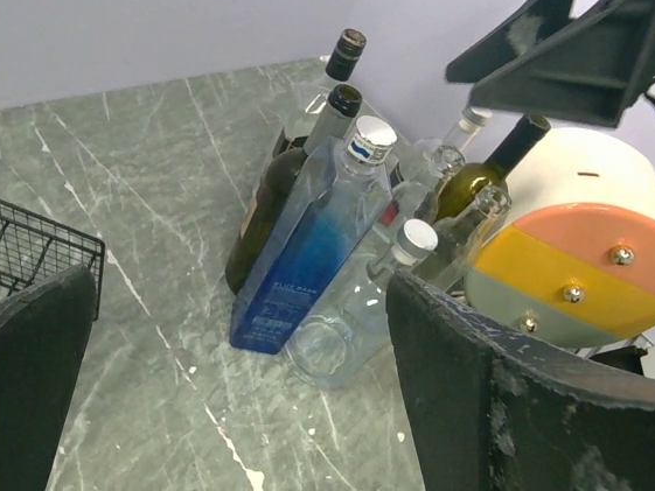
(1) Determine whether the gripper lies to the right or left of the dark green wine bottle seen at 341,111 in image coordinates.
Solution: left
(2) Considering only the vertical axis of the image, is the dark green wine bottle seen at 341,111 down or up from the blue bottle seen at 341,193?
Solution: up
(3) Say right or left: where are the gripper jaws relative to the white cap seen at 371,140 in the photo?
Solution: left
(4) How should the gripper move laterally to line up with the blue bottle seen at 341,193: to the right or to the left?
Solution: right
